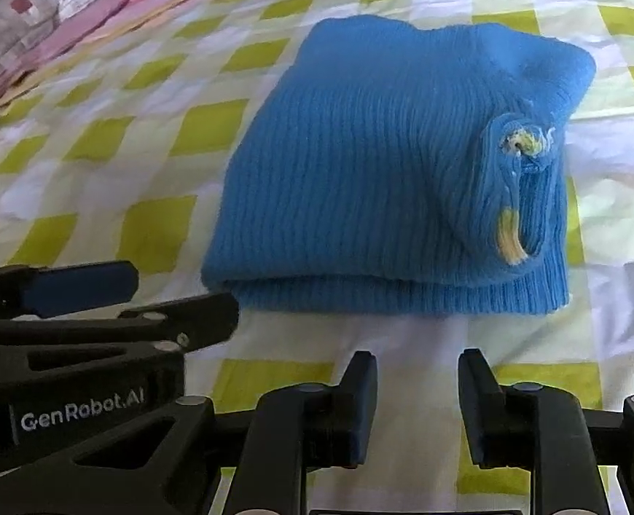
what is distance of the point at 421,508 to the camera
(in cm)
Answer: 17.8 cm.
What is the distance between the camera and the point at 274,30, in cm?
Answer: 50.8 cm.
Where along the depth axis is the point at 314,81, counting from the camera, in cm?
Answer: 28.4 cm.
